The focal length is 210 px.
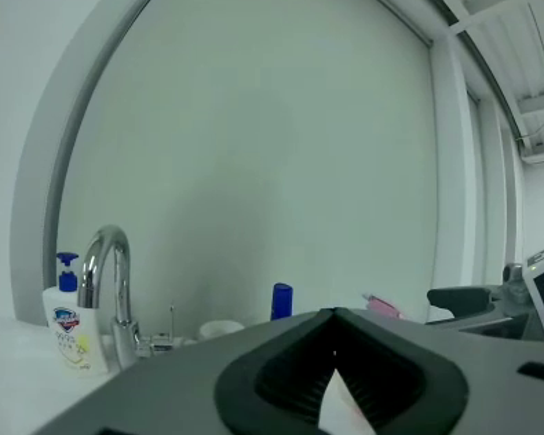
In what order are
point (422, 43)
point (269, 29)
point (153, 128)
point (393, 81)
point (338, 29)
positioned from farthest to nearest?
point (422, 43), point (393, 81), point (338, 29), point (269, 29), point (153, 128)

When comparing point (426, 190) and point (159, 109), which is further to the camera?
point (426, 190)

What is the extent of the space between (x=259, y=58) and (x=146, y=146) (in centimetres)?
42.4

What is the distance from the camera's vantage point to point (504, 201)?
1071mm

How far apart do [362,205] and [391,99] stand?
564mm

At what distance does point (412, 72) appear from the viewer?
2.768 ft

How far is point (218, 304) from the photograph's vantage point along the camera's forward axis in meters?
0.549

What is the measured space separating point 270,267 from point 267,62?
63.6cm

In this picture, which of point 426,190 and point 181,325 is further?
point 426,190

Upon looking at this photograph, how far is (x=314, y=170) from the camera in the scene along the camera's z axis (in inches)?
25.16

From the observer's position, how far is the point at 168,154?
1.657 ft

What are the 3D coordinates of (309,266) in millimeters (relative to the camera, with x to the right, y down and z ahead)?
(112, 155, 638)

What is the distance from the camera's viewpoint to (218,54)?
52.7cm

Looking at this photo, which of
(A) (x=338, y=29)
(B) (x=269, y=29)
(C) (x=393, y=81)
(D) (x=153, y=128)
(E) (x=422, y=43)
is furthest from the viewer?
(E) (x=422, y=43)

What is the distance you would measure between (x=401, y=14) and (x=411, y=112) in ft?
2.488

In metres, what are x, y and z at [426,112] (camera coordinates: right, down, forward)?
(0.855, -0.612, 0.879)

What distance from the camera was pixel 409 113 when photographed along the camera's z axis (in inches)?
32.24

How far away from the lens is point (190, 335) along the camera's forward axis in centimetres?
52.3

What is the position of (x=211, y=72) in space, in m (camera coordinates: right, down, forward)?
(-0.192, -0.403, 0.525)

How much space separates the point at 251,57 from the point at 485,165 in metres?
2.097

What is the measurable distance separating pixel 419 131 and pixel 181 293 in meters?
1.223

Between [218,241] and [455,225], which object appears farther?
[455,225]

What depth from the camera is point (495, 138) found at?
110.8cm
